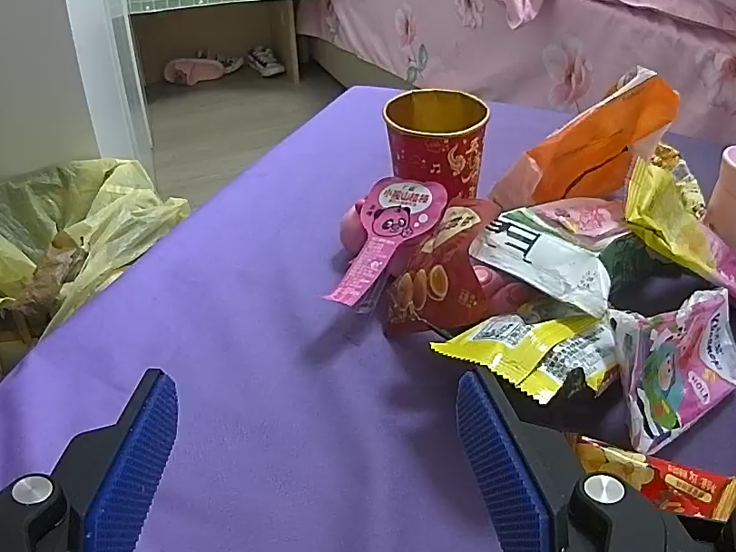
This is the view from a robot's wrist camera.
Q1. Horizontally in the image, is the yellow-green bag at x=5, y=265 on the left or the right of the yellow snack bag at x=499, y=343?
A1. Left.

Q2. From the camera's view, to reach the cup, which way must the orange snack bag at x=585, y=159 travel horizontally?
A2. Left.

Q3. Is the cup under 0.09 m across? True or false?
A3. True.

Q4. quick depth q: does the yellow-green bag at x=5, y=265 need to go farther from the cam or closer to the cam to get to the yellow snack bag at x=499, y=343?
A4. Closer.

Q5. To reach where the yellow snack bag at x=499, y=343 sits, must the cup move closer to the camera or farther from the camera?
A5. Closer.

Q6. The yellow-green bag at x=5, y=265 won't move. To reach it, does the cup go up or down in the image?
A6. Down.

